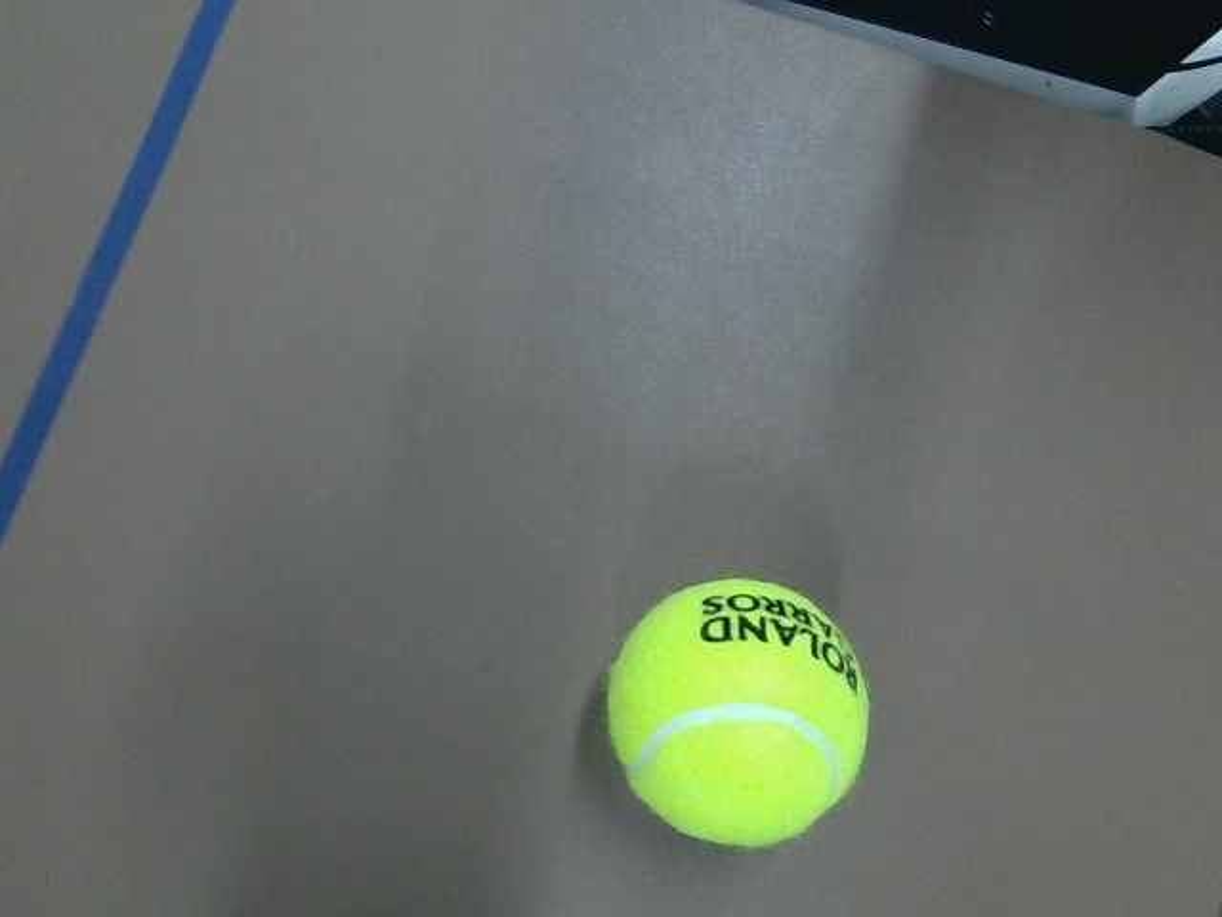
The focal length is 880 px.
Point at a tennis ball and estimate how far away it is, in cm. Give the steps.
Position in the image: (736, 688)
Endpoints: (644, 618), (832, 805)
Apparent span = √((832 - 644)² + (805 - 618)²) = 265 px
Physical span ≈ 6.8 cm
Distance from the camera = focal length × physical span / apparent span = 880 × 6.8 / 265 = 22.6 cm
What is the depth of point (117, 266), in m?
0.284
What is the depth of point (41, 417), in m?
0.276
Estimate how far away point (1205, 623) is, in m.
0.289
